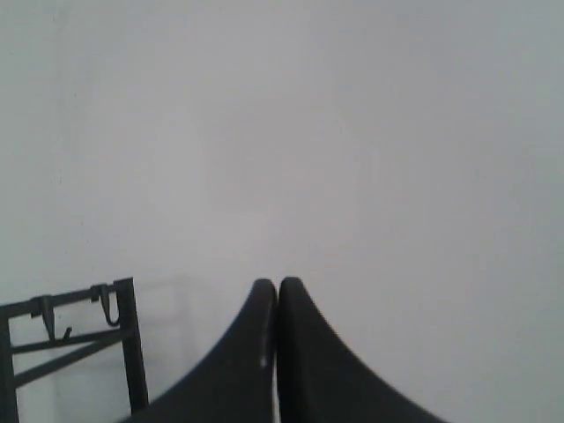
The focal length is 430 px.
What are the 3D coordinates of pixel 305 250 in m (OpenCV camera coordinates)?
(0.039, 0.091, 0.692)

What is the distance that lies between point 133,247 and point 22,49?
409 mm

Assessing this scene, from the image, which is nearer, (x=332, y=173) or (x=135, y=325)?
(x=135, y=325)

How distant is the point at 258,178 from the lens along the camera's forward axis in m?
0.710

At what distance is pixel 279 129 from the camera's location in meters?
0.715

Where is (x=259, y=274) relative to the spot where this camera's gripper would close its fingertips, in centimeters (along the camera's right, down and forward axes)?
(-3.4, 9.8, 57.6)

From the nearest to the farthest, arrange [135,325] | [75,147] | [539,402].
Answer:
[135,325], [539,402], [75,147]

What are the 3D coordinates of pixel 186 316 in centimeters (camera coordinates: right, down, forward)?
(-15.2, 19.8, 70.1)

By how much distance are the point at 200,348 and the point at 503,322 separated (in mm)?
466

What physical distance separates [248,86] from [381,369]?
496 mm

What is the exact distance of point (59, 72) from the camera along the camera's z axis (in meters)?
0.766

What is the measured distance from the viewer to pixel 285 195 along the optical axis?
70.4cm

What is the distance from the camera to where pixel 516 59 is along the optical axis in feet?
2.294

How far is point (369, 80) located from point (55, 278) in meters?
0.617

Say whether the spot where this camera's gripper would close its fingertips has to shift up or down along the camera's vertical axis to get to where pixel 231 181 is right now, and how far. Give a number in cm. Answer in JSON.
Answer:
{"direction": "up", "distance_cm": 5.1}

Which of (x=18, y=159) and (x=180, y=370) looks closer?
(x=180, y=370)

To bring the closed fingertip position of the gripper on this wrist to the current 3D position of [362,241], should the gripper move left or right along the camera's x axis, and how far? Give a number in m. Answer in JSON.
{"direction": "right", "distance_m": 0.130}

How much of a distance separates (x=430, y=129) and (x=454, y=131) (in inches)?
1.45

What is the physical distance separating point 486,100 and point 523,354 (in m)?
0.391

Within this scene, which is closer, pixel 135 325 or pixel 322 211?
pixel 135 325

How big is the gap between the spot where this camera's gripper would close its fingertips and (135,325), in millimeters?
520

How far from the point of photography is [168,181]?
28.59 inches

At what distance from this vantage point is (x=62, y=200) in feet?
2.442

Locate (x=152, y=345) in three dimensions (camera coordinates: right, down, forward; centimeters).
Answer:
(-20.5, 24.5, 70.2)

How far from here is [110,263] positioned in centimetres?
72.6

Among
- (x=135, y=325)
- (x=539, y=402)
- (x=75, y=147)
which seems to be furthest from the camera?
(x=75, y=147)

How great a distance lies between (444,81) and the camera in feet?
2.316
